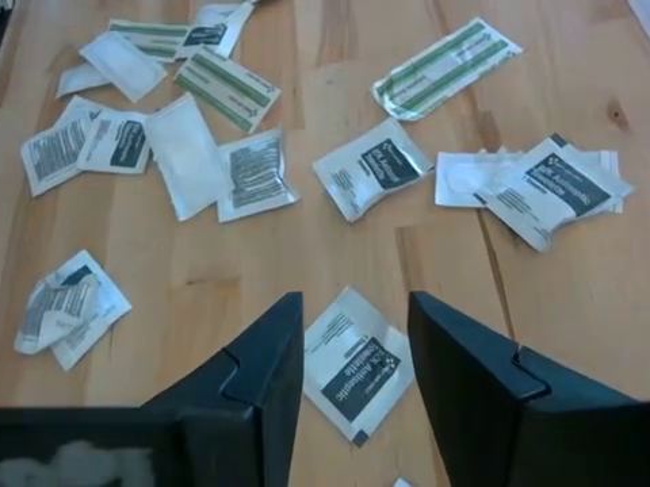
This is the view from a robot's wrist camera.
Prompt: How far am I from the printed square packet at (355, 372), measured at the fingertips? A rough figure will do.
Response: About 11 centimetres.

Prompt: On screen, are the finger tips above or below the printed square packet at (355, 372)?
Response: Above.

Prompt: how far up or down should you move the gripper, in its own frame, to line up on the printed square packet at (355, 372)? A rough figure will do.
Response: Down by 8 centimetres.

